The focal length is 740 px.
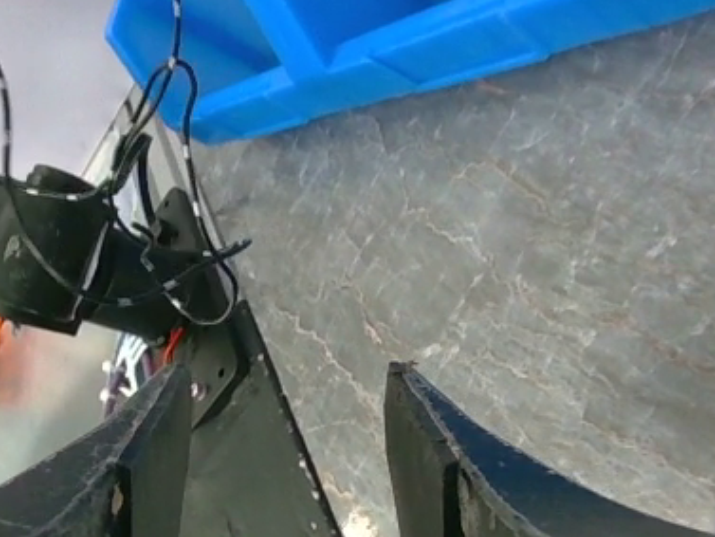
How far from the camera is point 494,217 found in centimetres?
31.8

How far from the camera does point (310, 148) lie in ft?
1.444

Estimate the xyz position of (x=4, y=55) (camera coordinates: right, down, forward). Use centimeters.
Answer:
(-31.7, -19.1, 64.7)

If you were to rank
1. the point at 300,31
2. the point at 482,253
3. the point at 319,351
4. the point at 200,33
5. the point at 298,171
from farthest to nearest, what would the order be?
1. the point at 200,33
2. the point at 298,171
3. the point at 319,351
4. the point at 300,31
5. the point at 482,253

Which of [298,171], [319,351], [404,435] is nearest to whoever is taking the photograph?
[404,435]

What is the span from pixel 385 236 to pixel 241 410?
0.128 metres

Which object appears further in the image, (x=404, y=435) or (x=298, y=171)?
(x=298, y=171)

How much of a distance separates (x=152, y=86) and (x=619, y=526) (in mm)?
429

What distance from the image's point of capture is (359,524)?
0.317 metres

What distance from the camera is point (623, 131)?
284 mm

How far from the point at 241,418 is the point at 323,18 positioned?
0.693 feet

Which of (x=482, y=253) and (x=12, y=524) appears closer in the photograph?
(x=12, y=524)

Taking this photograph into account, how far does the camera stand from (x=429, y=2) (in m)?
0.389

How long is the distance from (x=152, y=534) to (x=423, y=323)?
232mm

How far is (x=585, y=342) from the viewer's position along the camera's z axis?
0.267 meters

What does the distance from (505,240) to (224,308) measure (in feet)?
0.652

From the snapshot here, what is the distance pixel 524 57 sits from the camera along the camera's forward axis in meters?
0.297

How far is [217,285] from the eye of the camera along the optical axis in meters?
0.459

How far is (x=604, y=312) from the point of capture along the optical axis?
0.266 m

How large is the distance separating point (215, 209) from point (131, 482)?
0.425 m

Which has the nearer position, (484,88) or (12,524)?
(12,524)

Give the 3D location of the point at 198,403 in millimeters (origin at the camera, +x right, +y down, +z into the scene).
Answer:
(-94, 79, 427)

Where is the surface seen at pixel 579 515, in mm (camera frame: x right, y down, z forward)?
(23, 26, 78)
